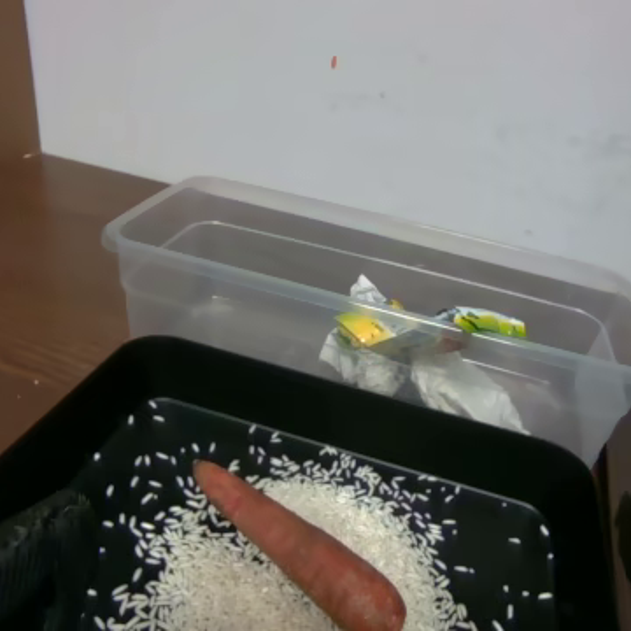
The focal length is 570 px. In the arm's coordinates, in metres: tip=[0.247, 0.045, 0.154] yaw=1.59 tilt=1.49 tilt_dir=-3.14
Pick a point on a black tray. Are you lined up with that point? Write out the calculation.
Black tray: pixel (512, 465)
Going straight down, the gripper lands: below the picture
Gap right in the picture ≈ 0.116 m
Gap up in the picture ≈ 0.168 m
Picture right, in the arm's axes = (cos(yaw), sin(yaw)) = (cos(1.59), sin(1.59)) = (-0.019, 1.000)
Picture up, in the arm's axes = (-sin(yaw), cos(yaw)) = (-1.000, -0.019)
Move = gap right × picture right + gap up × picture up = 0.116 × (-0.019, 1.000) + 0.168 × (-1.000, -0.019) = (-0.170, 0.113) m
Target = tip + move = (0.247, 0.045) + (-0.170, 0.113) = (0.077, 0.158) m
Distance to move = √((-0.170)² + 0.113²) = 0.204 m
Lined up (within 0.02 m)? 0.204 ≥ 0.02, so no
